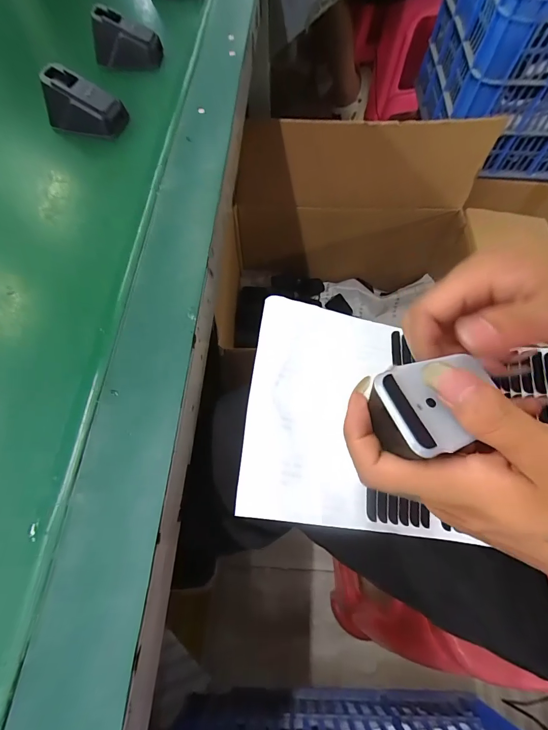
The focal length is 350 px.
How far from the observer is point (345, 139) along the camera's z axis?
0.599 meters

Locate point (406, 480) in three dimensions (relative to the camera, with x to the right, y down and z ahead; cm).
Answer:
(6.1, 5.3, 16.3)

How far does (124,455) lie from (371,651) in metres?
0.827

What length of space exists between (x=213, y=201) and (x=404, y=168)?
0.503 meters

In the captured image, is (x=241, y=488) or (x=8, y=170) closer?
(x=241, y=488)

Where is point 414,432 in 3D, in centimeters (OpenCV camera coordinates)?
(6.2, 3.0, 15.7)

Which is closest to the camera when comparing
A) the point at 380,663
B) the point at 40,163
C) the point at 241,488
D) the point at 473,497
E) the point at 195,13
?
the point at 473,497

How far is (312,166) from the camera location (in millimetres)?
643

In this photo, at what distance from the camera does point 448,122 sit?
1.952 feet

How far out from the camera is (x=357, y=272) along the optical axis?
0.919m

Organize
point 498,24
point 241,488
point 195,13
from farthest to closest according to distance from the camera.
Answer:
point 498,24 → point 195,13 → point 241,488

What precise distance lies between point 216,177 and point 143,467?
0.263 metres

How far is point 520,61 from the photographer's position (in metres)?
0.597

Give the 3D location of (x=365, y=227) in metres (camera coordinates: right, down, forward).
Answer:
(0.204, -0.308, 0.788)

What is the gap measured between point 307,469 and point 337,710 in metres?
0.499

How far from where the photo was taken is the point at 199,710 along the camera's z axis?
48.7cm

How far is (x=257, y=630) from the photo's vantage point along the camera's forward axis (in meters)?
0.768

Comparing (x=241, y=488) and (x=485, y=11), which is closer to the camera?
(x=241, y=488)

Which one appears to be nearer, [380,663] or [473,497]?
[473,497]

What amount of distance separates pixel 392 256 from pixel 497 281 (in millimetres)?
721

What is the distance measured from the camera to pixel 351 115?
4.271 ft

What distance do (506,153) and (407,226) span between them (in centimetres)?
23.7

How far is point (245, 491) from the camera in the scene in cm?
22.9
